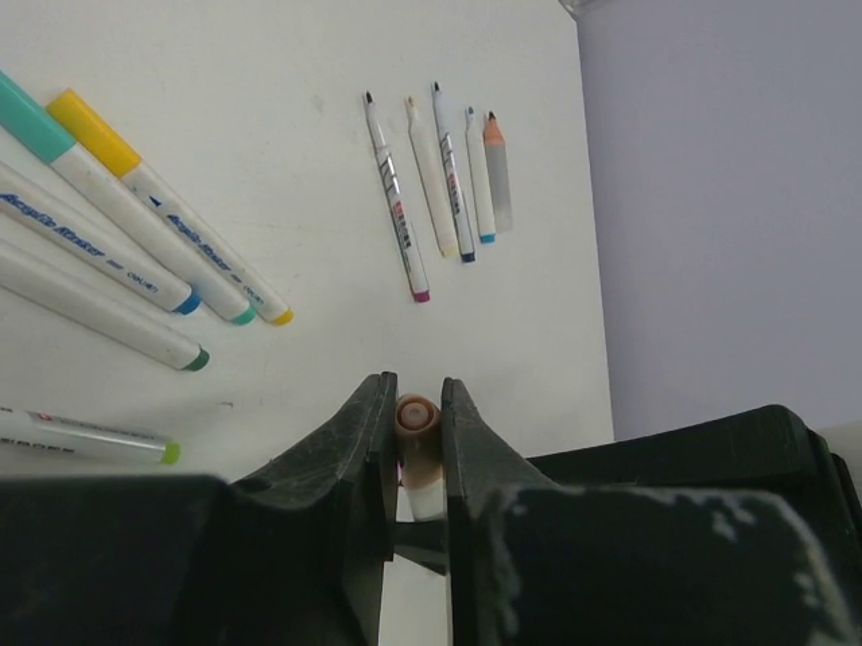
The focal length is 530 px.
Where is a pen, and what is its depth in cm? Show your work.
Pixel: (406, 236)
Endpoints: (365, 95), (423, 301)
Size in pixels = sqrt((423 - 365)^2 + (301 - 95)^2) = 214 px
Real size: about 13.3 cm
Distance from the camera = focal length * real size / size in pixels = 530 * 13.3 / 214 = 32.9 cm
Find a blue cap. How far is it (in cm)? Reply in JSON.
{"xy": [24, 117], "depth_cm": 16.8}
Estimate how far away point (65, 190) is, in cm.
18.3
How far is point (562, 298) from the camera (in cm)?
58.6
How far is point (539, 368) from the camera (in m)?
0.522
